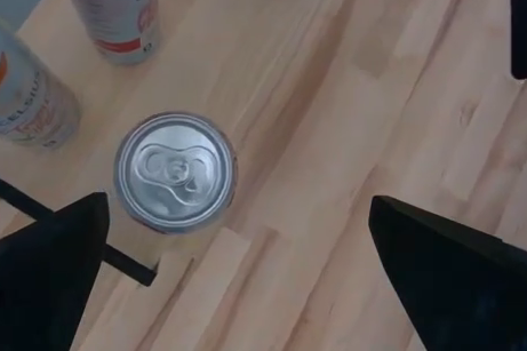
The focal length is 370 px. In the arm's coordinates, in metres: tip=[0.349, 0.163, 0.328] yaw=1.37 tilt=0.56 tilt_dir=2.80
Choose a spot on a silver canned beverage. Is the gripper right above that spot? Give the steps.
Silver canned beverage: at (176, 170)
Where the gripper would land: (201, 225)
Gap right in the image ≈ -0.023 m
Gap up in the image ≈ 0.024 m
Image right, in the arm's axes = (cos(yaw), sin(yaw)) = (cos(1.37), sin(1.37)) = (0.199, 0.980)
Image up, in the arm's axes = (-sin(yaw), cos(yaw)) = (-0.980, 0.199)
Move = gap right · image right + gap up · image up = -0.023 · (0.199, 0.980) + 0.024 · (-0.980, 0.199) = (-0.028, -0.018) m
Target = tip + move = (0.349, 0.163) + (-0.028, -0.018) = (0.321, 0.145) m
Length of the move = √((-0.028)² + (-0.018)²) = 0.033 m
Lined up (within 0.02 m)? 0.033 ≥ 0.02, so no
